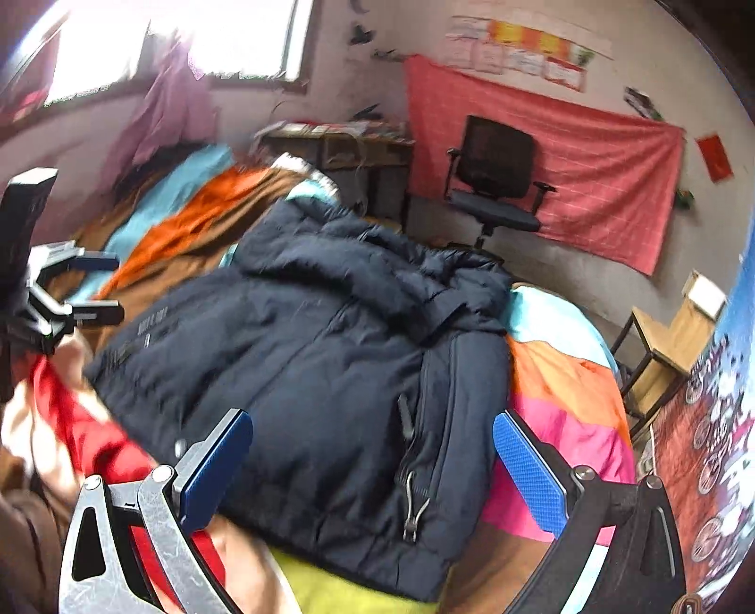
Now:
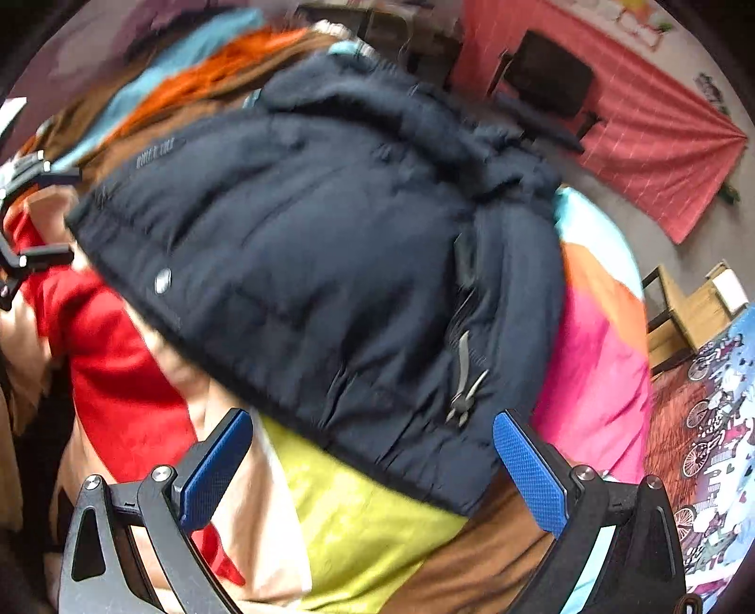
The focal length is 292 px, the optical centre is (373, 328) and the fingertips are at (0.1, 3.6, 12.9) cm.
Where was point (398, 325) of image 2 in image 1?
[354, 479]
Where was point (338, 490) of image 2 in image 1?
[330, 593]
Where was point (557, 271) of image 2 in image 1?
[499, 393]
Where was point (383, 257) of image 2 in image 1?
[339, 433]
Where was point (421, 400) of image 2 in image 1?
[380, 527]
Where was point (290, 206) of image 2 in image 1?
[269, 392]
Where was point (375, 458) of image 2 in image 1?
[354, 569]
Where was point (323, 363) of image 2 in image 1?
[305, 512]
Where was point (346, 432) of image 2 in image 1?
[329, 553]
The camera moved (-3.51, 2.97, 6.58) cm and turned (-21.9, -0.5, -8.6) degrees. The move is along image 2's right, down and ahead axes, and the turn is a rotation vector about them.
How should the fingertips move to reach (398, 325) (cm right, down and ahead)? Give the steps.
In image 1: (354, 479)
Lens distortion: too large to triangulate
Depth ≈ 15.7 cm
Right of the camera = (x - centre x) · depth / focal length = (398 - 373) · 15.7 / 292 = 1.3 cm
Down from the camera = (y - centre y) · depth / focal length = (325 - 328) · 15.7 / 292 = -0.2 cm
Offset = (right, down, depth) - fingertips = (1.3, -0.2, 15.7) - (0.1, 3.6, 12.9) = (1.2, -3.8, 2.8) cm
Between the fingers? no
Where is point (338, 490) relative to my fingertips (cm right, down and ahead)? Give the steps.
In image 1: (330, 593)
Lens distortion: too large to triangulate
Depth ≈ 14.9 cm
Right of the camera ≈ -2.0 cm
Down from the camera ≈ 9.3 cm
Offset = (right, down, depth) - fingertips = (-2.0, 9.3, 14.9) - (0.1, 3.6, 12.9) = (-2.1, 5.7, 2.0) cm
Between the fingers? no
